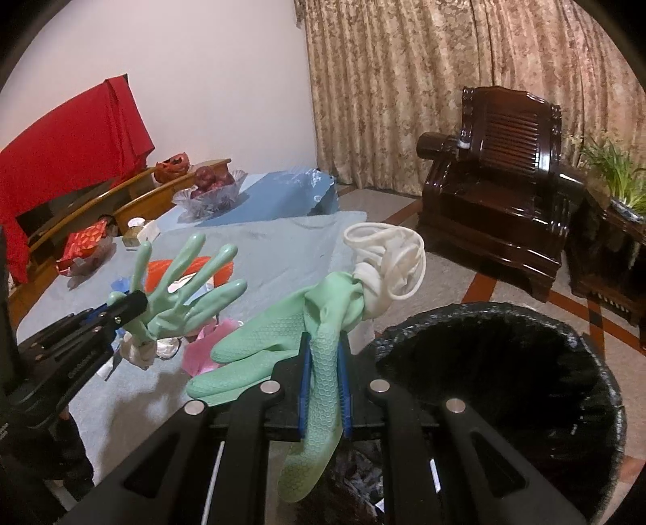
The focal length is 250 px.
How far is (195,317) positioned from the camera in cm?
20.3

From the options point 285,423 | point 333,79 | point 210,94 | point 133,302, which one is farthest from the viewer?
point 333,79

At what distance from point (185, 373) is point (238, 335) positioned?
181 millimetres

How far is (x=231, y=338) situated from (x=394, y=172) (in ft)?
7.365

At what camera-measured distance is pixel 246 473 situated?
4.1 cm

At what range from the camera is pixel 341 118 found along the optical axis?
6.783 feet

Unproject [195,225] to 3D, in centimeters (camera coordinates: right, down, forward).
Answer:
(-37.8, -14.6, 65.6)

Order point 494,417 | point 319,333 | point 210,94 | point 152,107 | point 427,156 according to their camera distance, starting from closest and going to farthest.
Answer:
1. point 319,333
2. point 494,417
3. point 427,156
4. point 152,107
5. point 210,94

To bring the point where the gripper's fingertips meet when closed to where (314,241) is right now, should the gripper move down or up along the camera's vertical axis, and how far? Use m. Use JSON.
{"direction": "up", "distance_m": 0.097}

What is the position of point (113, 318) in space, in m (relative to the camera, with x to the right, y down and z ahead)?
(-0.144, 0.030, 0.124)

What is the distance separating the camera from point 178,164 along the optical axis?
4.064 feet

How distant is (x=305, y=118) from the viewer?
7.221 ft

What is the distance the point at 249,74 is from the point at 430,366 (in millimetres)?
2406

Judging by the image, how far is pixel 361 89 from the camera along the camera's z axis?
5.727 feet

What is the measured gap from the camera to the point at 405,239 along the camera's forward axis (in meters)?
0.122

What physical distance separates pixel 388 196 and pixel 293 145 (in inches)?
42.01

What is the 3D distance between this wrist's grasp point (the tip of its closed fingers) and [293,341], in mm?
19

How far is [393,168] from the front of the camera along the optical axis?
2.029 metres

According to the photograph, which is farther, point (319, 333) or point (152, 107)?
point (152, 107)

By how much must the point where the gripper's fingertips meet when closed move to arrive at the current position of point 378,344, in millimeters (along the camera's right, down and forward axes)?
(52, 30, 97)

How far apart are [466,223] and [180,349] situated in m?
1.201

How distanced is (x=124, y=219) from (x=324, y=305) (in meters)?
1.488

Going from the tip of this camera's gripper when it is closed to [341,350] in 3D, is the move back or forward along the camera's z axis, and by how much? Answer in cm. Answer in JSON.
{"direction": "back", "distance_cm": 2.8}

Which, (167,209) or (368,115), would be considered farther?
(368,115)

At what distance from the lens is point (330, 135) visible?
2.273 meters

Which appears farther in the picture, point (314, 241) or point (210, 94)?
point (210, 94)

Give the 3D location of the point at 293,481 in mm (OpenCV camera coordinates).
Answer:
(-12, 85, 75)
